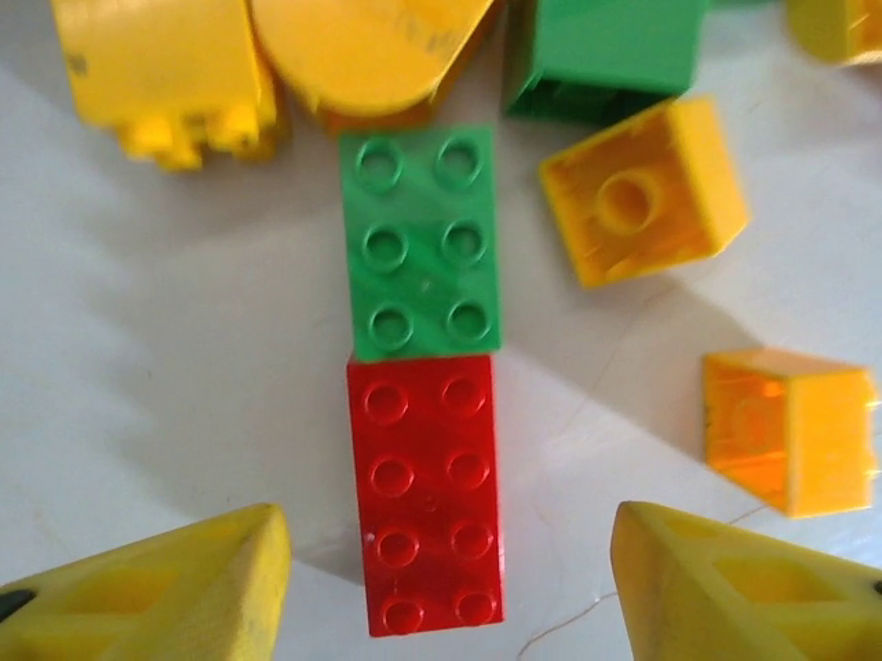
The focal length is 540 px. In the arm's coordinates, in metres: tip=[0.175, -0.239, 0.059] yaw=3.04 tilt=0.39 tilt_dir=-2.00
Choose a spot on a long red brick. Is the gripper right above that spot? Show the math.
Long red brick: at (423, 489)
Going straight down, the gripper lands at: (435, 481)
Offset right in the image ≈ -0.003 m
Offset up in the image ≈ -0.002 m
Image right, in the arm's axes = (cos(yaw), sin(yaw)) = (cos(3.04), sin(3.04)) = (-0.995, 0.101)
Image up, in the arm's axes = (-sin(yaw), cos(yaw)) = (-0.101, -0.995)
Move = offset right × image right + offset up × image up = -0.003 × (-0.995, 0.101) + (-0.002) × (-0.101, -0.995) = (0.003, 0.002) m
Target = tip + move = (0.175, -0.239) + (0.003, 0.002) = (0.178, -0.237) m
Distance to move = √(0.003² + 0.002²) = 0.004 m
Lined up (within 0.02 m)? 0.004 < 0.02, so yes
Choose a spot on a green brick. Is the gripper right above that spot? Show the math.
Green brick: at (421, 241)
Going straight down, the gripper lands at: (435, 481)
Offset right in the image ≈ -0.002 m
Offset up in the image ≈ 0.051 m
Image right, in the arm's axes = (cos(yaw), sin(yaw)) = (cos(3.04), sin(3.04)) = (-0.995, 0.101)
Image up, in the arm's axes = (-sin(yaw), cos(yaw)) = (-0.101, -0.995)
Move = offset right × image right + offset up × image up = -0.002 × (-0.995, 0.101) + 0.051 × (-0.101, -0.995) = (-0.003, -0.051) m
Target = tip + move = (0.175, -0.239) + (-0.003, -0.051) = (0.172, -0.290) m
Distance to move = √((-0.003)² + (-0.051)²) = 0.051 m
Lined up (within 0.02 m)? 0.051 ≥ 0.02, so no
